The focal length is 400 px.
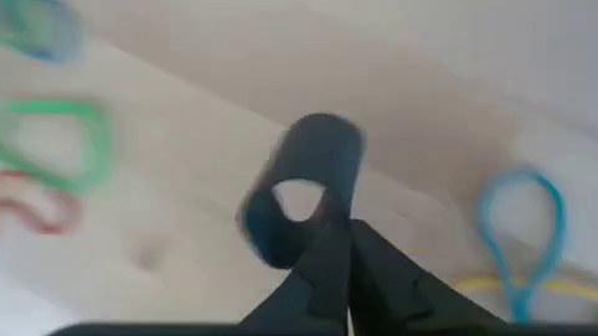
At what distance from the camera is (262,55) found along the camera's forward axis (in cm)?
16.9

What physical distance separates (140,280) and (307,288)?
16.5 centimetres

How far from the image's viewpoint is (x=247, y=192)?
182 millimetres

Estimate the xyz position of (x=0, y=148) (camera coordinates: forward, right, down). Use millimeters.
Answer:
(210, -155, -10)

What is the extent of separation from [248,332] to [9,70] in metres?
0.225

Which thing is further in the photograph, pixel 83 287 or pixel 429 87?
pixel 83 287

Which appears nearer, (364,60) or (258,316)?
(258,316)

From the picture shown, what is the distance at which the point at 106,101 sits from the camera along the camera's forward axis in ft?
0.626

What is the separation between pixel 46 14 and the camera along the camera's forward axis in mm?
190

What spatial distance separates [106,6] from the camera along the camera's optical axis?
18.2cm

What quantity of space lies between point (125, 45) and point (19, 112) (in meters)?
0.071

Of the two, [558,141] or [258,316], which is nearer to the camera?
[258,316]

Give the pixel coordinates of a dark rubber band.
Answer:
(299, 190)

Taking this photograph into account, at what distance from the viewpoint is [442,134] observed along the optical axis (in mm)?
158

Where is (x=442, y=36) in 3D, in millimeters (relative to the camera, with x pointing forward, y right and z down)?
(152, 54, -50)

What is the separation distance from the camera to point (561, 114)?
14.6cm

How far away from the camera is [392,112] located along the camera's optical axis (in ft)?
0.527

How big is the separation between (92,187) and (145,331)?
19.0cm
